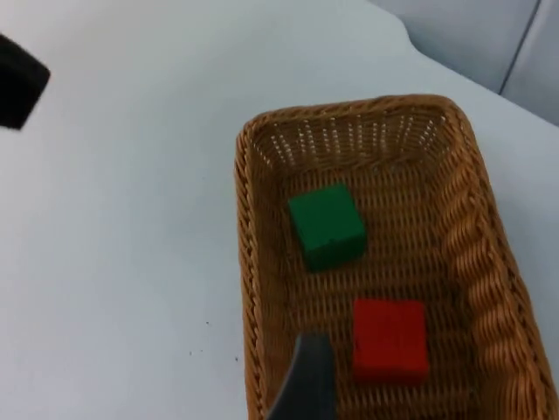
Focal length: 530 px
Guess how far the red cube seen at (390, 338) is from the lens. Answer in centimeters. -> Depth: 36.2 cm.
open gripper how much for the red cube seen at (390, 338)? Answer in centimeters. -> I'd put it at 4.8 cm.
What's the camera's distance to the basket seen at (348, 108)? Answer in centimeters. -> Approximately 45.7 cm.
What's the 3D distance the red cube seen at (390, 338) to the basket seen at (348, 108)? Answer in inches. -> Around 7.9 in, point to point.
